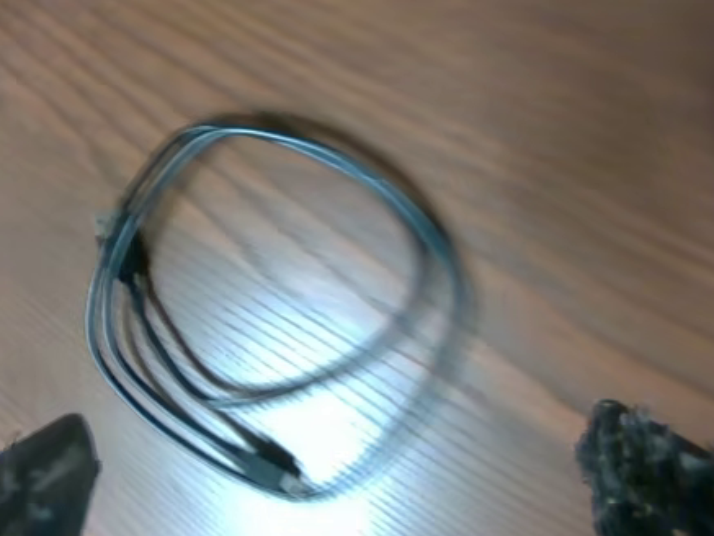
Could you estimate how far the coil located at (268,461) is from the camera? No need to be exact. -> The estimated depth of the coil located at (268,461) from the camera is 0.23 metres.
Order point (218,196) and point (482,136) by distance to the camera: which is closest? -> The nearer to the camera, of point (218,196) and point (482,136), is point (482,136).
Find the distance between point (170,317) and the camera. No need to be exact. -> Point (170,317) lies at roughly 0.24 metres from the camera.
Say the depth of point (209,177). No need to be exact. -> The camera sees point (209,177) at a depth of 0.22 metres.
Please compute the straight-line distance between point (170,317) and the coil located at (268,461). No need to be exact. -> The 3D distance between point (170,317) and the coil located at (268,461) comes to 0.08 metres.
